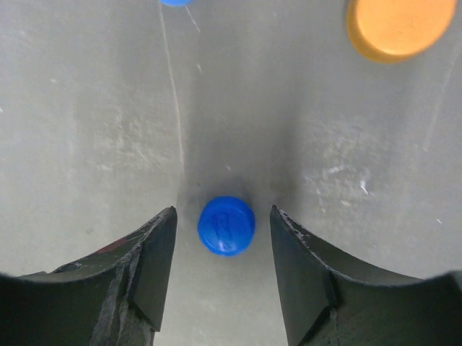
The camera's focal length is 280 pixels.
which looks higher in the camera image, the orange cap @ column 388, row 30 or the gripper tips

the orange cap @ column 388, row 30

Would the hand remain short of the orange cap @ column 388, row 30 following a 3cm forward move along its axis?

yes

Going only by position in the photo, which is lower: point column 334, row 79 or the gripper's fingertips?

the gripper's fingertips

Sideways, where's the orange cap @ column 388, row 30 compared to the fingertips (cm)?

7.1 right

